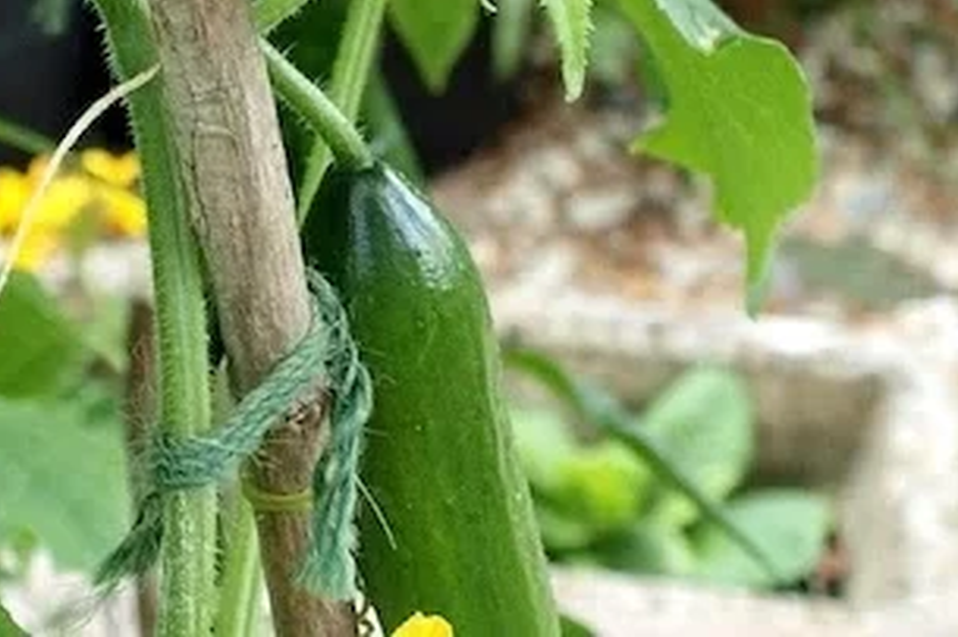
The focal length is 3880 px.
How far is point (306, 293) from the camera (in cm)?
68.2
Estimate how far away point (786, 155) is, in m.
0.811
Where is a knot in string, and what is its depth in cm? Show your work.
Pixel: (246, 440)
Opposite edges: (98, 585), (362, 365)
Apparent size = sqrt((362 - 98)**2 + (585 - 365)**2) = 344 px
True size ~ 5.9 cm
Distance from the camera = focal length * true size / apparent size = 3880 * 5.9 / 344 = 66.5 cm
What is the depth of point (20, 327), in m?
1.175
